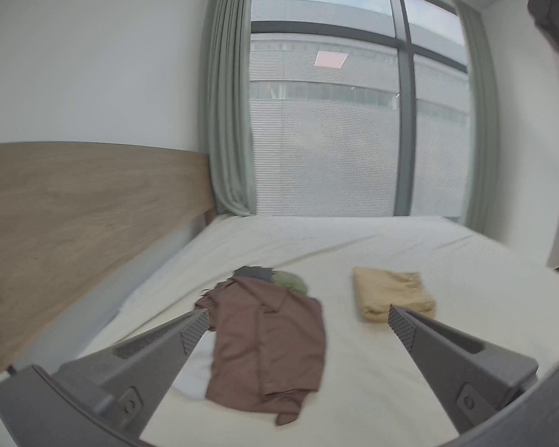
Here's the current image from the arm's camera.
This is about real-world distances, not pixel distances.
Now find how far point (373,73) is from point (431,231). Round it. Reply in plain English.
Point (431,231) and point (373,73) are 5ft apart.
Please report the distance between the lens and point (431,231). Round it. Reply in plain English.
The distance between the camera and point (431,231) comes out to 4ft.
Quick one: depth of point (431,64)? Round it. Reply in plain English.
The depth of point (431,64) is 4ft.
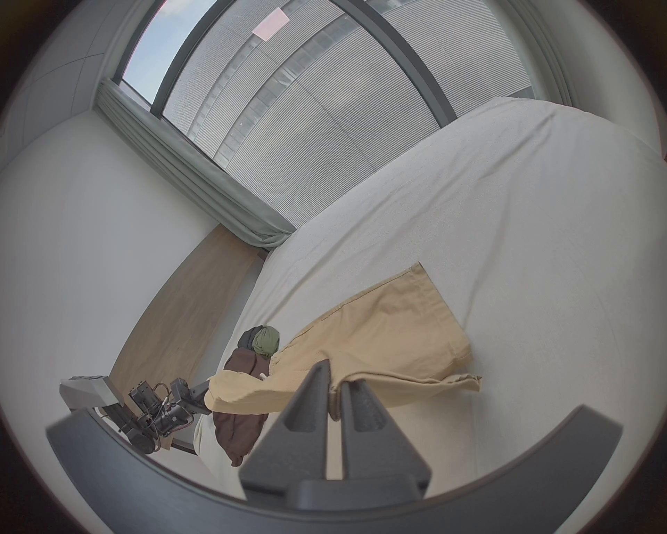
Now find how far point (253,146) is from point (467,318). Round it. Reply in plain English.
Point (467,318) and point (253,146) are 5ft apart.
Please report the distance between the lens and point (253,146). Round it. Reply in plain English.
The distance between the camera and point (253,146) comes out to 3ft.
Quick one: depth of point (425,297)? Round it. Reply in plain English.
The depth of point (425,297) is 1ft.
